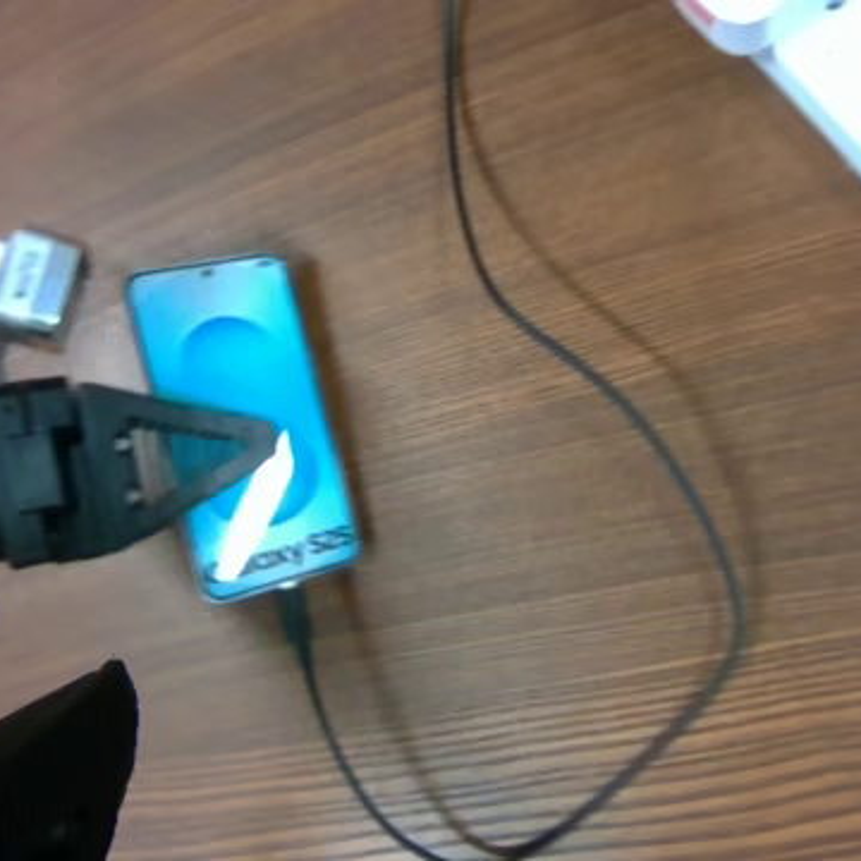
If the gripper moves 40 centimeters in the direction it points, is it still short of the phone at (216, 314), or not? (Y/N)
N
Would you need to slide right to line up with the phone? (Y/N)
N
